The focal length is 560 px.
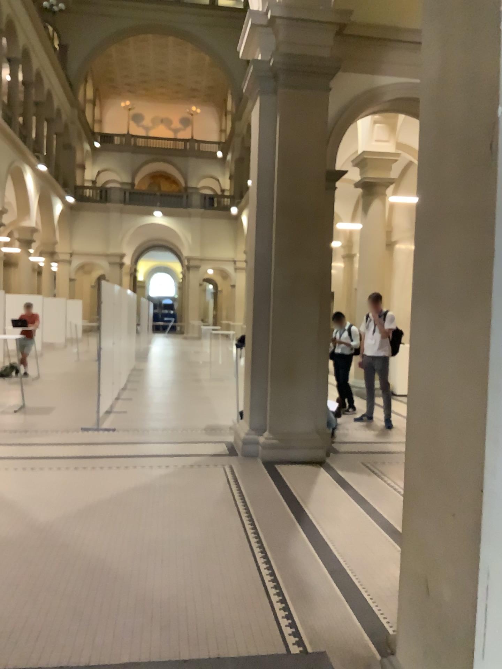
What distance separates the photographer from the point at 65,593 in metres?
3.03

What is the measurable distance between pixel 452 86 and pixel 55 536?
11.6 ft

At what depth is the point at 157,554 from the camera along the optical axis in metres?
3.55

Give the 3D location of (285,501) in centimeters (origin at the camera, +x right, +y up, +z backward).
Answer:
(29, -144, -463)

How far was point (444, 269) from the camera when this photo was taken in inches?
71.4

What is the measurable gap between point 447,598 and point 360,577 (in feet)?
5.57

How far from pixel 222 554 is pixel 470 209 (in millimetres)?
2748

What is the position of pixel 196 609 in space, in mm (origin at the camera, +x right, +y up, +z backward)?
(-278, -1453, -2902)

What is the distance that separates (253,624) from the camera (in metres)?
2.77

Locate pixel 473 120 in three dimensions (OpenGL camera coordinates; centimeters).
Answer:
(65, 61, -165)

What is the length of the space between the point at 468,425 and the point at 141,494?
3.59 metres

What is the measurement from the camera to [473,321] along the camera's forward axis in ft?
5.48

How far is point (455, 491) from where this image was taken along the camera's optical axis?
1.70 m

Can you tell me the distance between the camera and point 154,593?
3055mm

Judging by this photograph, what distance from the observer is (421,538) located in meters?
1.93

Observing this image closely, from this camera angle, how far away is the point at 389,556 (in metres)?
3.62
